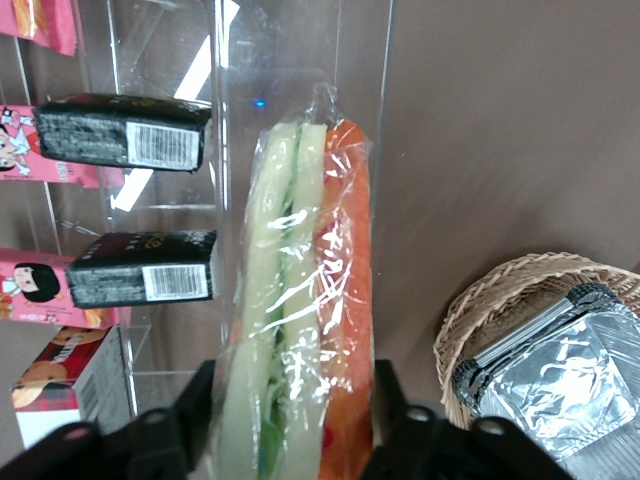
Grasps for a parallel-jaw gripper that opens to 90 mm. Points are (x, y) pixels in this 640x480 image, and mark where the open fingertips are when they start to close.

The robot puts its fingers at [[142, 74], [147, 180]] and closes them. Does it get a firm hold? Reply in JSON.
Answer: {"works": true}

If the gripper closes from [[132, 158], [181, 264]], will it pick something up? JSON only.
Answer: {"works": false, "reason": "finger_hits_object"}

